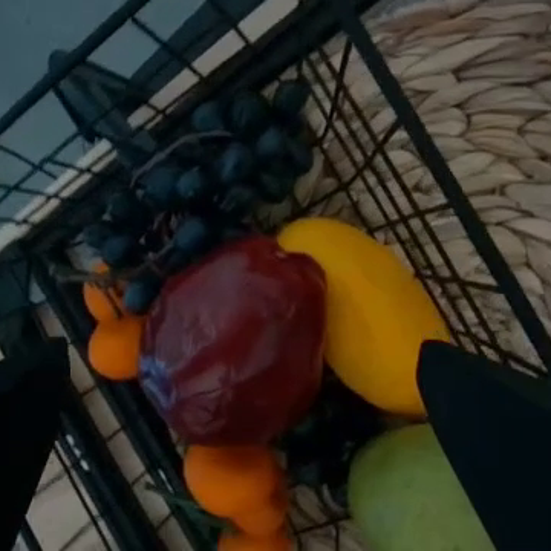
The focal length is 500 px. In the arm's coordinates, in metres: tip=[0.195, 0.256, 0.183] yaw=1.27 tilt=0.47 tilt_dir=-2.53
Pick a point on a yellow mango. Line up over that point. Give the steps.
Yellow mango: pixel (374, 306)
Going straight down, the gripper lands at: (317, 316)
Offset right in the picture ~ 0.018 m
Offset up in the picture ~ -0.001 m
Picture right, in the arm's axes = (cos(yaw), sin(yaw)) = (cos(1.27), sin(1.27)) = (0.296, 0.955)
Picture up, in the arm's axes = (-sin(yaw), cos(yaw)) = (-0.955, 0.296)
Move = offset right * picture right + offset up * picture up = 0.018 * (0.296, 0.955) + (-0.001) * (-0.955, 0.296) = (0.006, 0.017) m
Target = tip + move = (0.195, 0.256) + (0.006, 0.017) = (0.201, 0.273) m
Length of the move = sqrt(0.006**2 + 0.017**2) = 0.018 m
Already lined up (within 0.02 m)? 0.018 < 0.02, so yes
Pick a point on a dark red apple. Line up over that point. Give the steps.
Dark red apple: pixel (233, 340)
Going straight down, the gripper lands at: (317, 316)
Offset right in the picture ~ -0.027 m
Offset up in the picture ~ -0.008 m
Picture right, in the arm's axes = (cos(yaw), sin(yaw)) = (cos(1.27), sin(1.27)) = (0.296, 0.955)
Picture up, in the arm's axes = (-sin(yaw), cos(yaw)) = (-0.955, 0.296)
Move = offset right * picture right + offset up * picture up = -0.027 * (0.296, 0.955) + (-0.008) * (-0.955, 0.296) = (0.000, -0.028) m
Target = tip + move = (0.195, 0.256) + (0.000, -0.028) = (0.195, 0.228) m
Length of the move = sqrt(0.000**2 + (-0.028)**2) = 0.028 m
Already lined up (within 0.02 m)? 0.028 >= 0.02, so no
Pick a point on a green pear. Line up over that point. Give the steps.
Green pear: pixel (423, 493)
Going straight down, the gripper lands at: (317, 316)
Offset right in the picture ~ 0.039 m
Offset up in the picture ~ -0.065 m
Picture right, in the arm's axes = (cos(yaw), sin(yaw)) = (cos(1.27), sin(1.27)) = (0.296, 0.955)
Picture up, in the arm's axes = (-sin(yaw), cos(yaw)) = (-0.955, 0.296)
Move = offset right * picture right + offset up * picture up = 0.039 * (0.296, 0.955) + (-0.065) * (-0.955, 0.296) = (0.074, 0.018) m
Target = tip + move = (0.195, 0.256) + (0.074, 0.018) = (0.269, 0.274) m
Length of the move = sqrt(0.074**2 + 0.018**2) = 0.076 m
Already lined up (within 0.02 m)? 0.076 >= 0.02, so no
